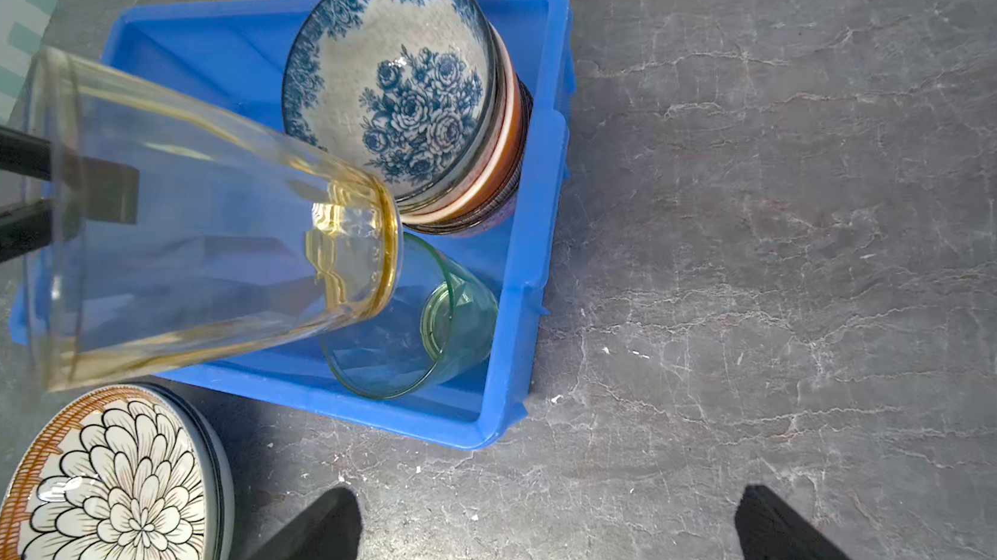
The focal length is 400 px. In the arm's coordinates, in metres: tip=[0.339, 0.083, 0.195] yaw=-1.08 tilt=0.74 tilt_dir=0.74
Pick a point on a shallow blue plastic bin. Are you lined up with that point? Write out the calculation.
Shallow blue plastic bin: at (212, 50)
Spot straight below the gripper: (603, 436)
Gap right in the image ≈ -0.299 m
Gap up in the image ≈ 0.281 m
Image right, in the arm's axes = (cos(yaw), sin(yaw)) = (cos(-1.08), sin(-1.08)) = (0.471, -0.882)
Image up, in the arm's axes = (-sin(yaw), cos(yaw)) = (0.882, 0.471)
Move = gap right · image right + gap up · image up = -0.299 · (0.471, -0.882) + 0.281 · (0.882, 0.471) = (0.107, 0.396) m
Goal = tip + move = (0.339, 0.083) + (0.107, 0.396) = (0.446, 0.479) m
Length of the move = √(0.107² + 0.396²) = 0.410 m
Lined up (within 0.02 m)? 0.410 ≥ 0.02, so no
